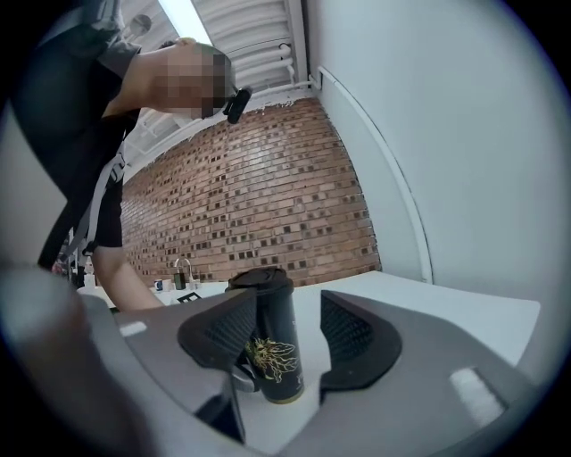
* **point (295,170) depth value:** 94.1 cm
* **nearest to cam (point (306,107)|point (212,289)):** point (212,289)
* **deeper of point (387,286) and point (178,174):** point (178,174)
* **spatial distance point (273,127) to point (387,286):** 138.5 cm
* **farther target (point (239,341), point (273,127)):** point (273,127)
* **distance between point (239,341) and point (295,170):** 99.7 cm
